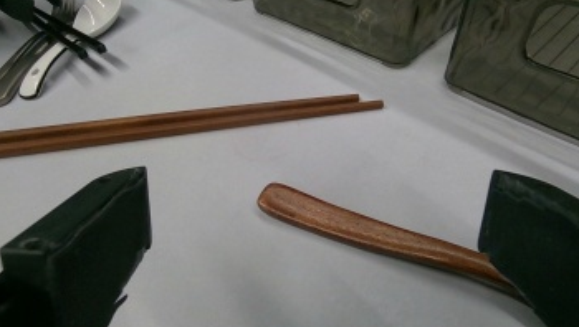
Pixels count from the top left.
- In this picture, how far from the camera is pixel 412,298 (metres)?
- 0.138 metres.
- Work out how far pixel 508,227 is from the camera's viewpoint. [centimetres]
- 8.0 centimetres.
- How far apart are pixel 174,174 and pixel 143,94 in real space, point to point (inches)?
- 3.3 inches.
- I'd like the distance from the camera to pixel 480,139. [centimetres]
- 18.5 centimetres.
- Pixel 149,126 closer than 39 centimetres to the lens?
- Yes.
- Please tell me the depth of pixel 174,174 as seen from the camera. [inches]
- 7.6 inches.
